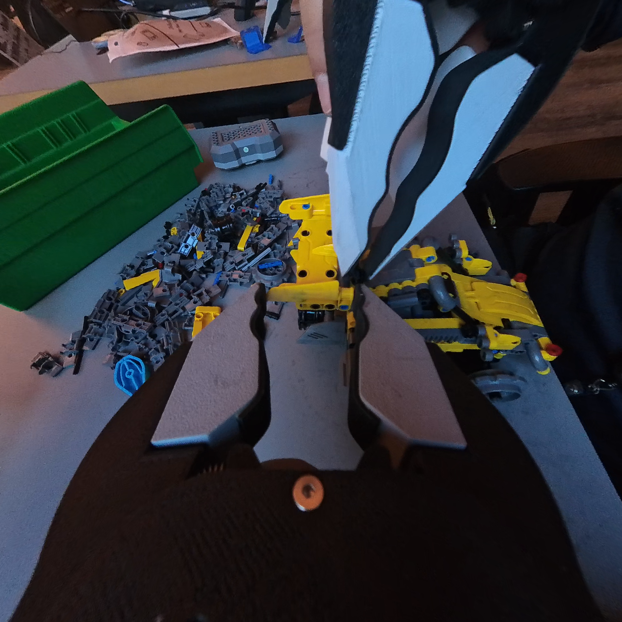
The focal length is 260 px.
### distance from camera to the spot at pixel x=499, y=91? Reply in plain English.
About 9.7 cm.

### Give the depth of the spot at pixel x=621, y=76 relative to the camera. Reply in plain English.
I'd estimate 175.9 cm.

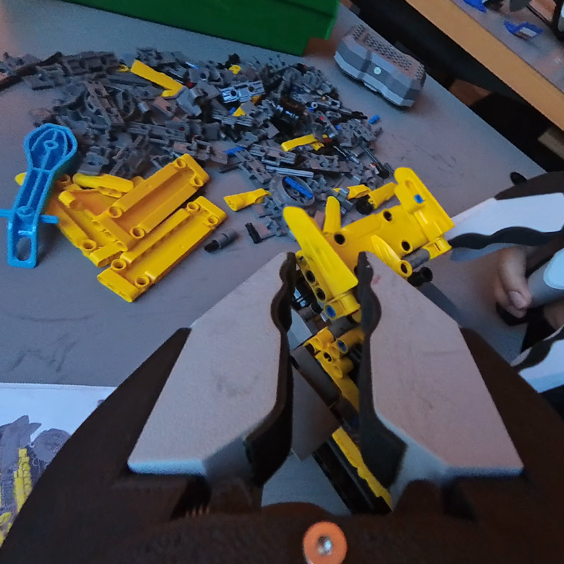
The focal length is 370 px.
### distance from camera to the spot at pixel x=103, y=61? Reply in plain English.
About 30.8 cm.

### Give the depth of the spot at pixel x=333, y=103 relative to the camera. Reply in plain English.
I'd estimate 37.9 cm.

